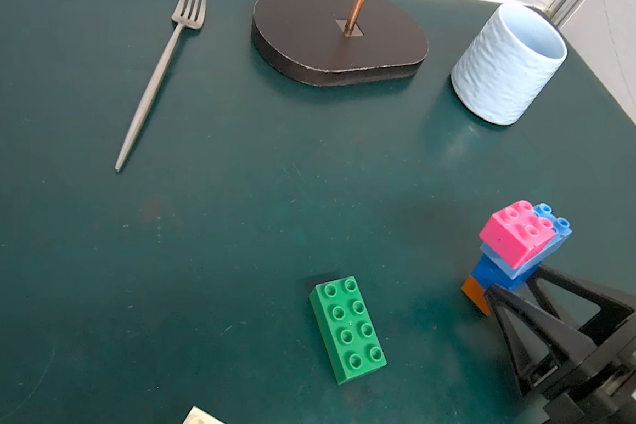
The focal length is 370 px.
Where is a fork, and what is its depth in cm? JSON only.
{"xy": [190, 10], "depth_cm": 35.6}
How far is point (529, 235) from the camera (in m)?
0.254
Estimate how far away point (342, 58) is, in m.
0.370
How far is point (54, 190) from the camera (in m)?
0.242
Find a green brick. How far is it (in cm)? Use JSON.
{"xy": [348, 332], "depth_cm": 24.5}
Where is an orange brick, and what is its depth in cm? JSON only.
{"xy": [472, 288], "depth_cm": 30.8}
